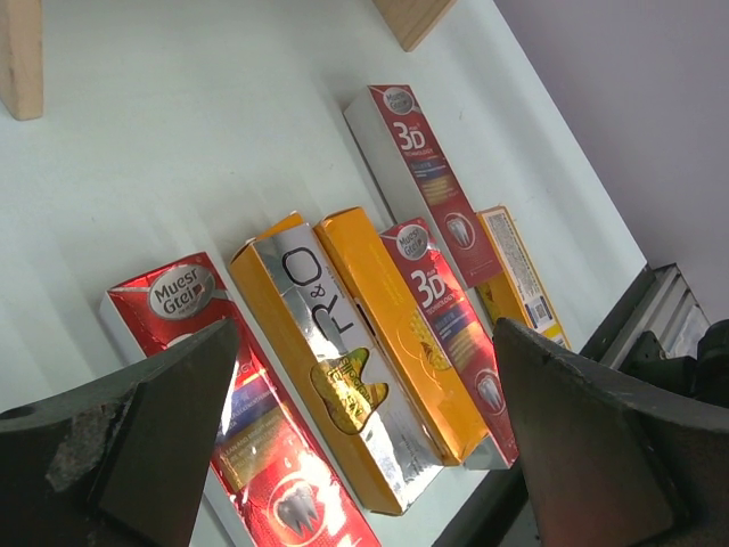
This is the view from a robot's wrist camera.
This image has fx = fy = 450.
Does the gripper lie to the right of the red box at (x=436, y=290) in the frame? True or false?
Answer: False.
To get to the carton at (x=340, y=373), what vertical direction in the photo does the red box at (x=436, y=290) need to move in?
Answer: down
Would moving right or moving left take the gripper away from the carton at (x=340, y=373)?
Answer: right
